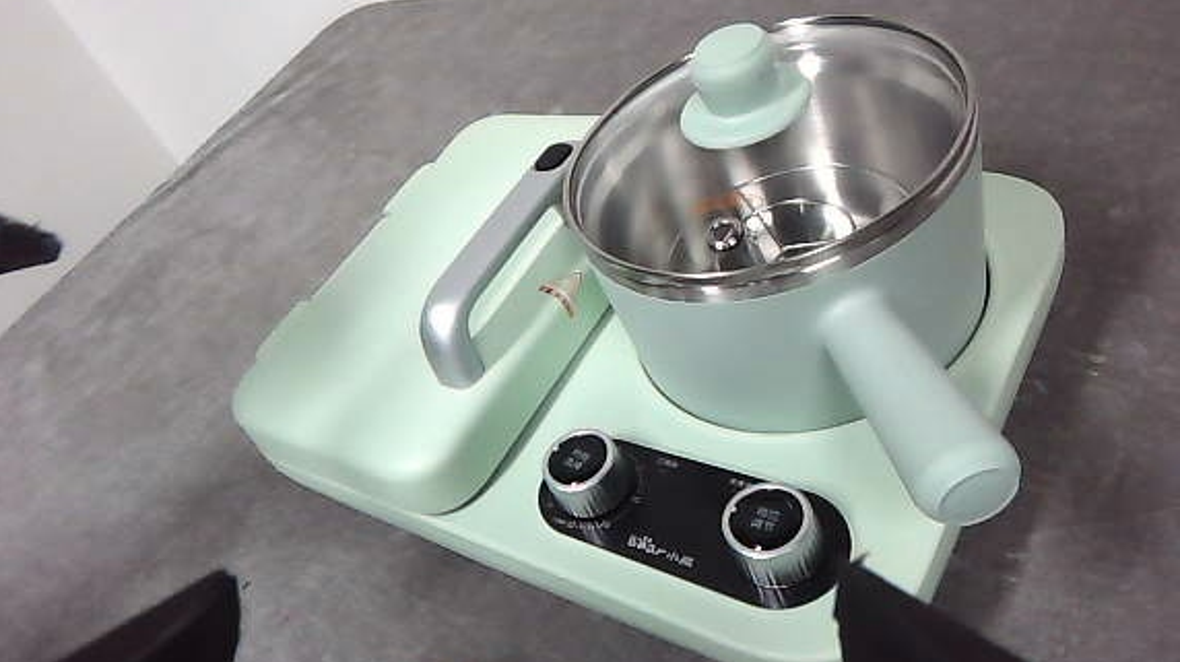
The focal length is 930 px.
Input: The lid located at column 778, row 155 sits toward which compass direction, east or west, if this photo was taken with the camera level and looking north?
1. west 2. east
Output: 2. east
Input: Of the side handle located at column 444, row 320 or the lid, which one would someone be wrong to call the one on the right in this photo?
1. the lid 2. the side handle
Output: 2. the side handle
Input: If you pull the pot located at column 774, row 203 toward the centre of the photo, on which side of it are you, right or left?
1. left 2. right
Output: 1. left
